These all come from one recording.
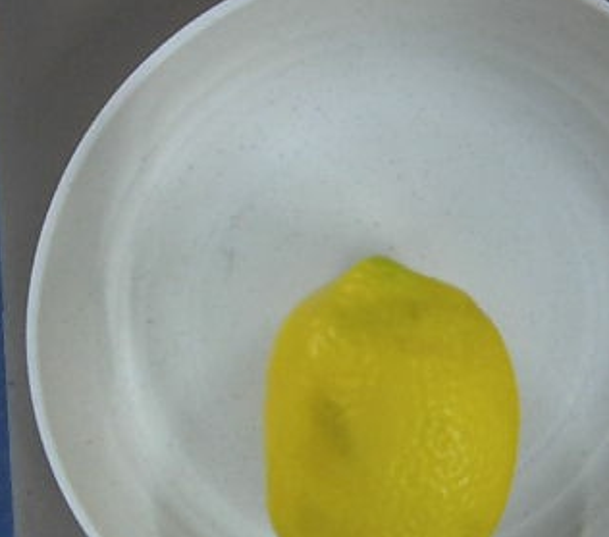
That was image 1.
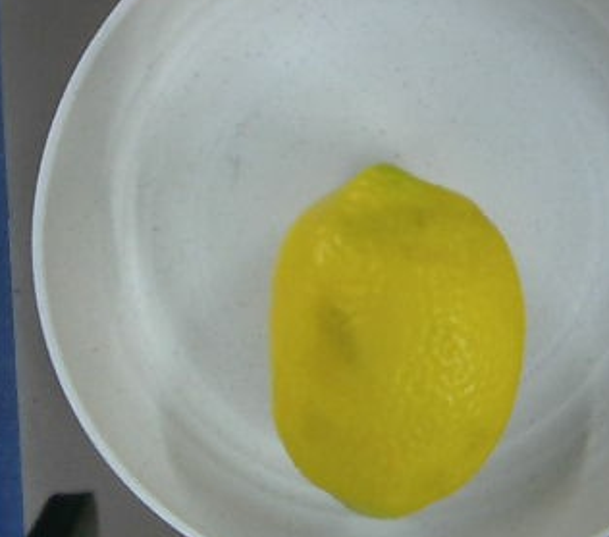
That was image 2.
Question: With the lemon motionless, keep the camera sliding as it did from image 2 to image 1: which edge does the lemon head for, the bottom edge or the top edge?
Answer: The bottom edge.

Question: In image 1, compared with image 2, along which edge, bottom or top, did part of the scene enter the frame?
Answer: Top.

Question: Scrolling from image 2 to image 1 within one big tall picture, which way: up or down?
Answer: Up.

